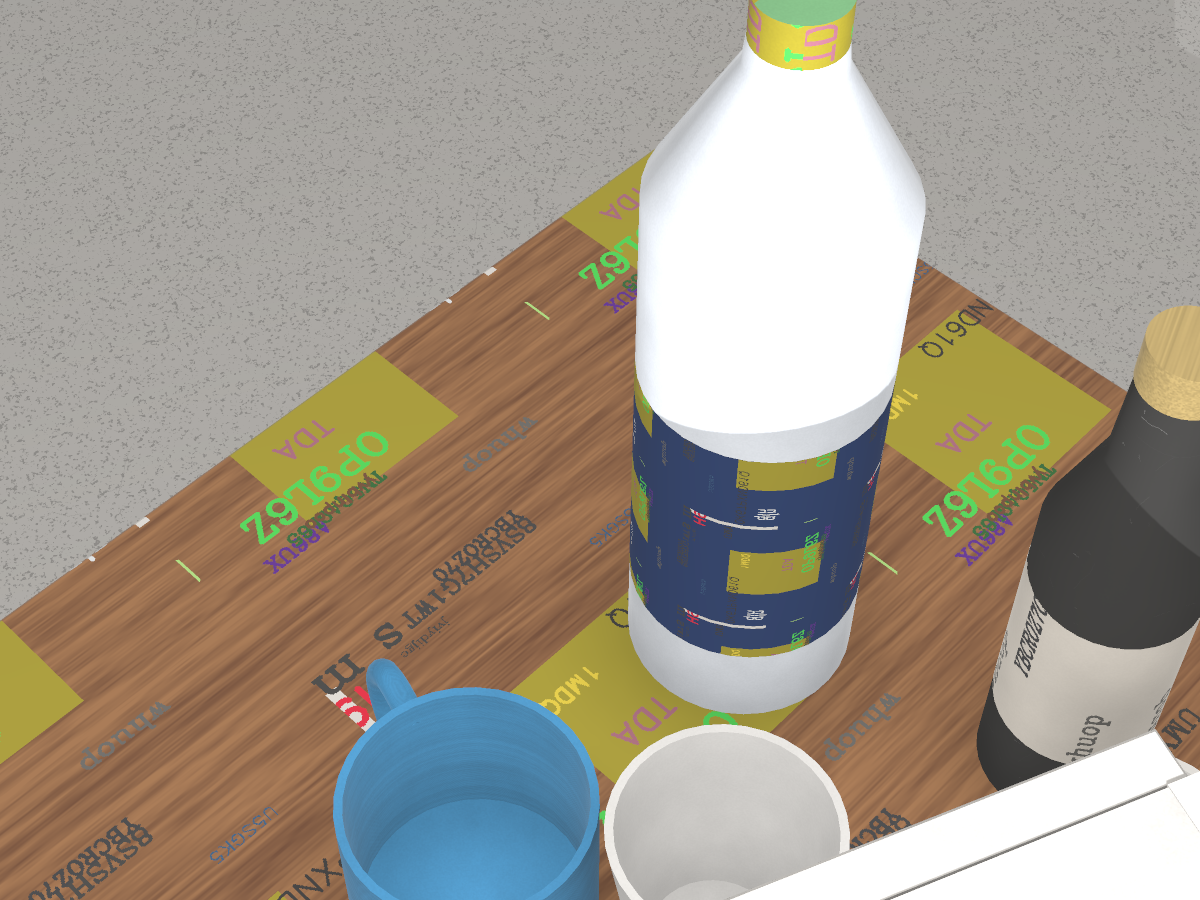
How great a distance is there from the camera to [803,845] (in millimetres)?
694

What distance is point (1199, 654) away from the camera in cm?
80.4

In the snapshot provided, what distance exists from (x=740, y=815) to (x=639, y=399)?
0.149 metres

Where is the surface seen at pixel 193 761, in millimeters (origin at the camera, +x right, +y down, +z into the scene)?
(-153, 117, 772)

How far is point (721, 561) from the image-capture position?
0.712 metres

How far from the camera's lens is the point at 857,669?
799 mm

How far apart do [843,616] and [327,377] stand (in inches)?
40.27

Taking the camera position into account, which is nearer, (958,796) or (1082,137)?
(958,796)

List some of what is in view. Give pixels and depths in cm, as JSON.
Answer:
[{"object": "mug", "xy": [465, 799], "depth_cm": 75.8}]

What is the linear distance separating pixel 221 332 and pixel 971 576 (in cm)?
105.9

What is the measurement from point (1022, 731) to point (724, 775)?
0.371ft

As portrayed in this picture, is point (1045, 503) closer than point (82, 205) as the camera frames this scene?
Yes

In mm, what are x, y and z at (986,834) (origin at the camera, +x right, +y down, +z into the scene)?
(88, 88, 469)

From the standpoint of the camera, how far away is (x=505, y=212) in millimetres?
1855

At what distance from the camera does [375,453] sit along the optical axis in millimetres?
866

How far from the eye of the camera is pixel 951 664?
801 mm

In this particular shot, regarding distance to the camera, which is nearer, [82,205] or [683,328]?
[683,328]

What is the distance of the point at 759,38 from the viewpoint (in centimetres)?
57.3
